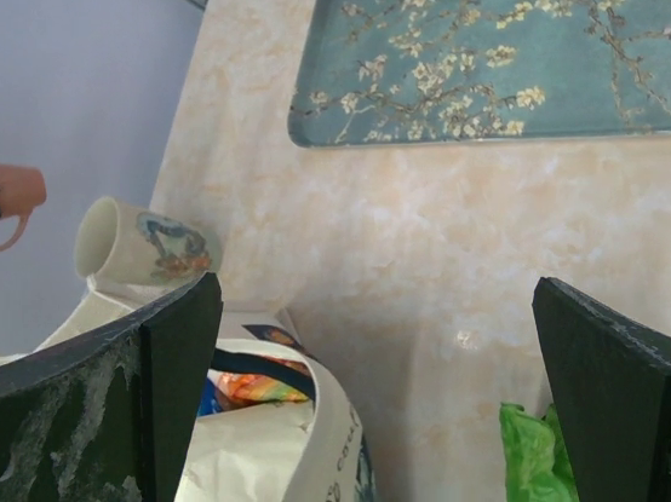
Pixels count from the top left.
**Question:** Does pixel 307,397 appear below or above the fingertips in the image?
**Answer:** below

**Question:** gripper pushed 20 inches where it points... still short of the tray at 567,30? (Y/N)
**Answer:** N

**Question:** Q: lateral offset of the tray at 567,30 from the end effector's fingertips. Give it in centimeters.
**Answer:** right: 15.3

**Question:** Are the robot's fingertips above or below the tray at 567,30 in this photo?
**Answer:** below

